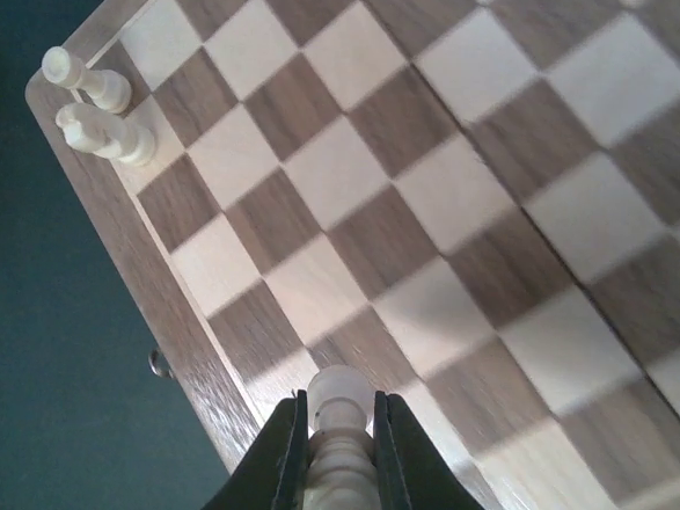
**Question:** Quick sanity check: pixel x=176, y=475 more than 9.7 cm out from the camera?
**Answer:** yes

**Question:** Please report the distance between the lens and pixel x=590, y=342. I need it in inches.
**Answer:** 5.4 in

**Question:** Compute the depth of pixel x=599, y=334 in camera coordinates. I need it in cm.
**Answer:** 13.8 cm

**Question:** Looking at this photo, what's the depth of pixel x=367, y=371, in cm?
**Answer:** 15.7 cm

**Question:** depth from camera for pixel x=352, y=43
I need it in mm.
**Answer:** 161 mm

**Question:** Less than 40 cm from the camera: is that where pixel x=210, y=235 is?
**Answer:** yes

